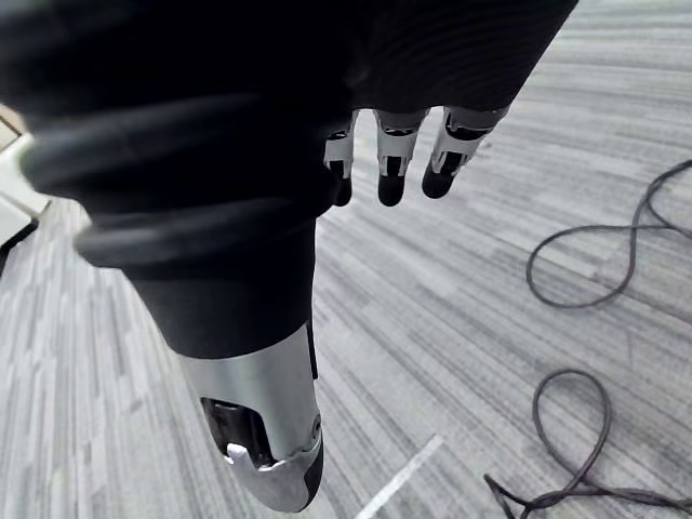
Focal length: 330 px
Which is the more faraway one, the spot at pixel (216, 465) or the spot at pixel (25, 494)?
the spot at pixel (25, 494)
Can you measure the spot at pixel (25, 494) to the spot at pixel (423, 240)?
approximately 104.4 cm
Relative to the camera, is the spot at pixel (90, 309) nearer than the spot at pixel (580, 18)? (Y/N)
N
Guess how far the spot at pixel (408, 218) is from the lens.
approximately 69.6 cm
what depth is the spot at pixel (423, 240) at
approximately 63.8 cm
